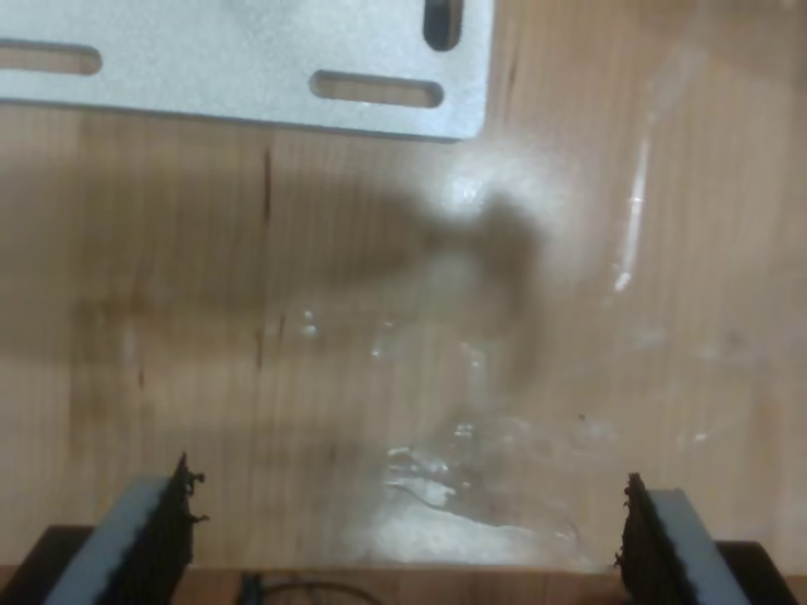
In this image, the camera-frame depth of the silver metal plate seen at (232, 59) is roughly 18 cm.
